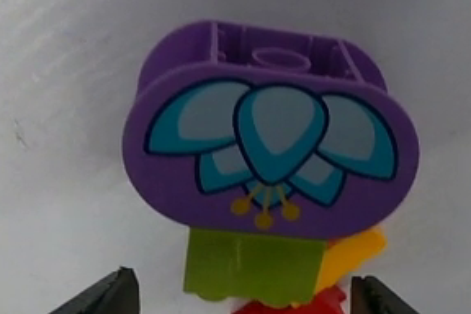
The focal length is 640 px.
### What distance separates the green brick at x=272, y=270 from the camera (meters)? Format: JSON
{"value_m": 0.154}

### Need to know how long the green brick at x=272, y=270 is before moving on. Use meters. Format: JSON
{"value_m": 0.031}

